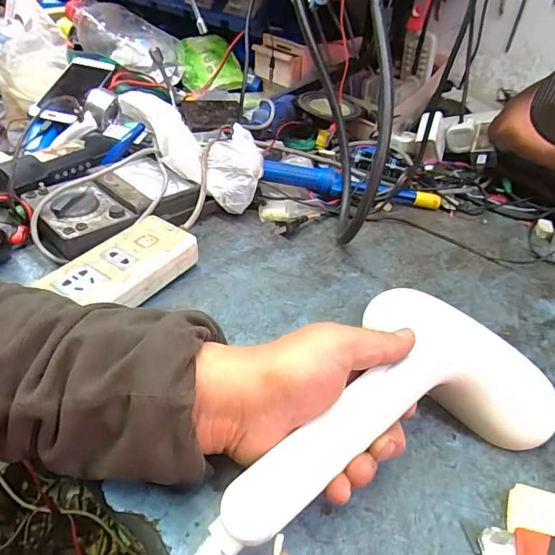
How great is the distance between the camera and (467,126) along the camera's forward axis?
0.633 meters

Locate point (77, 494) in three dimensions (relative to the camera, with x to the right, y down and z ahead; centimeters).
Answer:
(-44.5, 48.3, 96.6)

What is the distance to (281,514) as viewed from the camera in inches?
9.23

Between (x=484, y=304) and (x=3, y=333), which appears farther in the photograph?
(x=484, y=304)

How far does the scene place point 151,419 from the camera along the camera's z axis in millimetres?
235

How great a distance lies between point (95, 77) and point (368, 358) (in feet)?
2.282

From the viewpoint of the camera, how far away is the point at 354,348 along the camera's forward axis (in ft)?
0.864

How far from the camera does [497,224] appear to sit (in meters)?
0.571

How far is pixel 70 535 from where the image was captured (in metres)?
0.962

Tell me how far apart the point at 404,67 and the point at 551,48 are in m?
0.218

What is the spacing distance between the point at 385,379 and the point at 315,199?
32.8 cm

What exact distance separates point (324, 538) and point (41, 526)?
0.975 meters

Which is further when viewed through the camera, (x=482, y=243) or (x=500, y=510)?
(x=482, y=243)

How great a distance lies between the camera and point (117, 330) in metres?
0.268

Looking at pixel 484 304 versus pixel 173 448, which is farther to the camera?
pixel 484 304

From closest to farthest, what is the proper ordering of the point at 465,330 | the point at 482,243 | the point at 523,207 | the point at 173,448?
1. the point at 173,448
2. the point at 465,330
3. the point at 482,243
4. the point at 523,207

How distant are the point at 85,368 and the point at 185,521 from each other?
112mm

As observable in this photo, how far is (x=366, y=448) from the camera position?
263mm

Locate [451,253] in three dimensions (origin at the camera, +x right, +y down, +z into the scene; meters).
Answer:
(0.205, -0.028, 0.511)

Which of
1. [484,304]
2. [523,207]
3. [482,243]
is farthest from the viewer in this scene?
[523,207]

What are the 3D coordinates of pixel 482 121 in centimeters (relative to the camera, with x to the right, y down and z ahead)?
(29.9, -22.8, 63.4)

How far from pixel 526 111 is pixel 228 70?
556mm

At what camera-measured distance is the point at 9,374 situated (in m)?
0.258
